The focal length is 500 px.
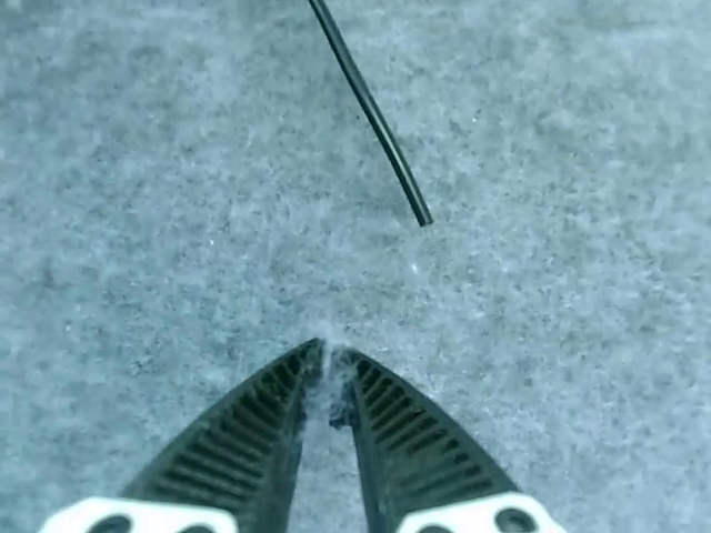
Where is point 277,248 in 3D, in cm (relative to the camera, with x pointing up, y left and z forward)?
(0.5, 2.5, 13.6)

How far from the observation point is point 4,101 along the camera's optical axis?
14.3 cm

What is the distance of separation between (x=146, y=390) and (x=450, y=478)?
0.085 m

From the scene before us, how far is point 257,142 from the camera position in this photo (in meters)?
0.140

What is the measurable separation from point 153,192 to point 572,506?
137 mm

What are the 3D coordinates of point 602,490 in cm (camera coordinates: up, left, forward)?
(-5.6, -5.9, 12.6)

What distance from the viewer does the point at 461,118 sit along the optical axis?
0.140 m

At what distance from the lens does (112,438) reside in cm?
13.0

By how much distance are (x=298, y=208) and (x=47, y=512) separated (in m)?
0.102

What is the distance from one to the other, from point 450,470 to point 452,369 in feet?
0.143

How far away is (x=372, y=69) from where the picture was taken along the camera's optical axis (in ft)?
0.467

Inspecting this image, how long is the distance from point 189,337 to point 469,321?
74 millimetres

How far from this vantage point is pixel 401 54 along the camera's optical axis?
142mm

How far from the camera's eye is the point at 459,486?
85mm

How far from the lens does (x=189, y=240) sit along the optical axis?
0.137 metres

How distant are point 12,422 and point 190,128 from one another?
9.1 centimetres

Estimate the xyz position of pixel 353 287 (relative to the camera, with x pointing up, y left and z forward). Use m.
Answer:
(-0.005, 0.004, 0.134)

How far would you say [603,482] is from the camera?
126mm
